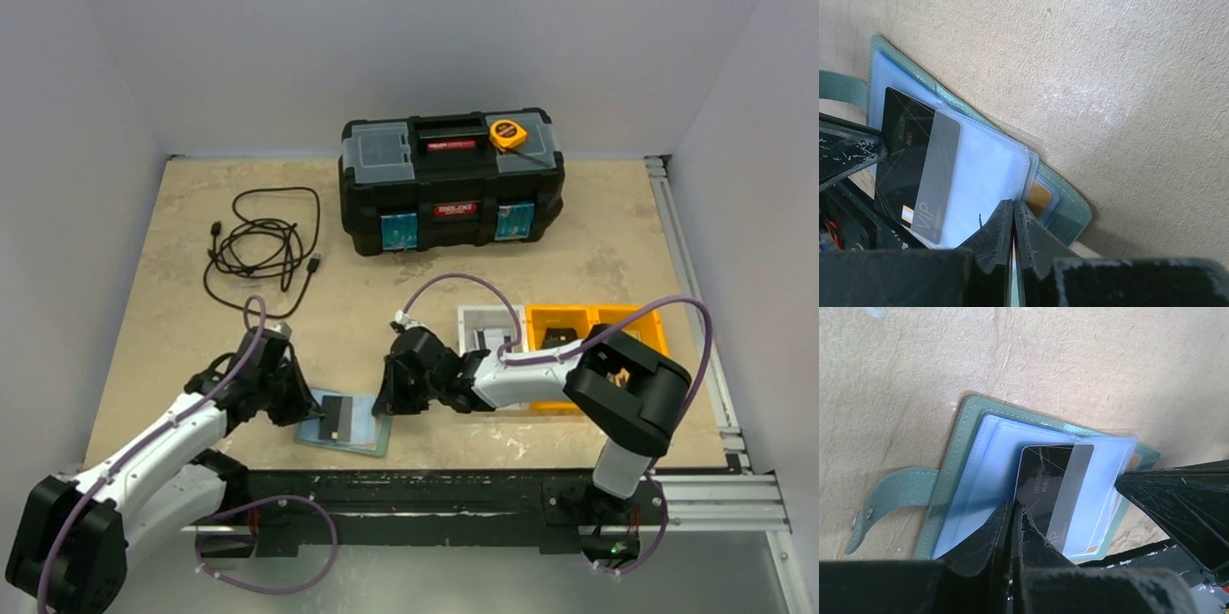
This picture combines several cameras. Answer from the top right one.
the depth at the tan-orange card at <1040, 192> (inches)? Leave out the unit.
5.5

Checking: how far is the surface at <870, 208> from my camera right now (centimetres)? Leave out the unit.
26.8

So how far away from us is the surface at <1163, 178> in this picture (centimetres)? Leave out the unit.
10.9

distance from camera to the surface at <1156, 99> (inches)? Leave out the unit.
4.0

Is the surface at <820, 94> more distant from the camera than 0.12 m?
Yes.

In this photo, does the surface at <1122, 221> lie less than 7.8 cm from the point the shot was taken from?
No.

